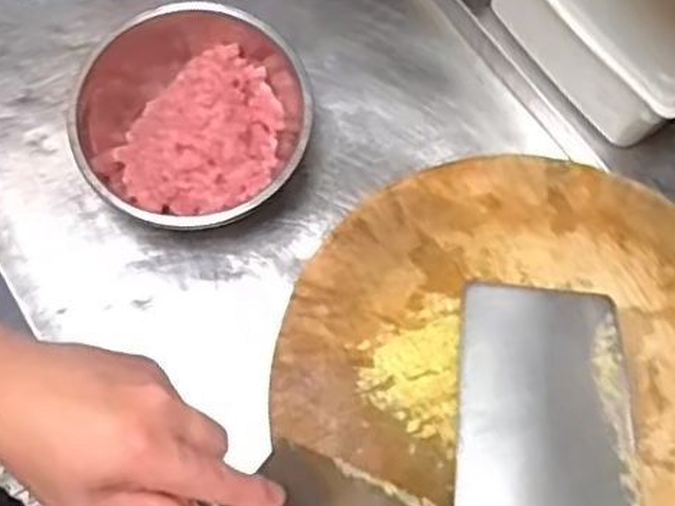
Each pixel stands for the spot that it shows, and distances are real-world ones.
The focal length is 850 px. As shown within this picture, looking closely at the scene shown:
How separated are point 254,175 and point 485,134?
0.679 feet

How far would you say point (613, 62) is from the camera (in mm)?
668

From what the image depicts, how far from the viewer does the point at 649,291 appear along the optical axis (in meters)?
0.627

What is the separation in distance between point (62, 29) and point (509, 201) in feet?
1.405

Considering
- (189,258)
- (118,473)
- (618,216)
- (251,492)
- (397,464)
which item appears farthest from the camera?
(189,258)

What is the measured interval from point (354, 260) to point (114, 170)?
9.41 inches

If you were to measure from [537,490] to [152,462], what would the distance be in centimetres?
24.0

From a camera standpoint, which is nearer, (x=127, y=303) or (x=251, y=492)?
(x=251, y=492)

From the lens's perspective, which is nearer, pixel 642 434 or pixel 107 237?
pixel 642 434

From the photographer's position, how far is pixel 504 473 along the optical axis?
1.732 ft

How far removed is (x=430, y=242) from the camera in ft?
2.051

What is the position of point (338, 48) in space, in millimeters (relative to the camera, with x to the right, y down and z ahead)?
(1, -185, 759)

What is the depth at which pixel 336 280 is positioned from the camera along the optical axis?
611mm

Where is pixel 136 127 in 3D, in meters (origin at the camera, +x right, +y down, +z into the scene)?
(-0.173, -0.108, 0.712)

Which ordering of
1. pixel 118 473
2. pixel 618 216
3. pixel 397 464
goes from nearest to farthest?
pixel 118 473, pixel 397 464, pixel 618 216

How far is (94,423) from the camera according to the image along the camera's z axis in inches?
16.00

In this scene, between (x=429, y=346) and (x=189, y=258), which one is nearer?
(x=429, y=346)

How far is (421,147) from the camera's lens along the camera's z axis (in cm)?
74.6

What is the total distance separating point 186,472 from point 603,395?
0.884 feet

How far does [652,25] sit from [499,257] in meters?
0.248

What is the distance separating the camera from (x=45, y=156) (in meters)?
0.722

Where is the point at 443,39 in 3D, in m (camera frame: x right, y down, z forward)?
(0.096, -0.195, 0.776)

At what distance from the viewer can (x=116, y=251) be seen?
70.6 cm
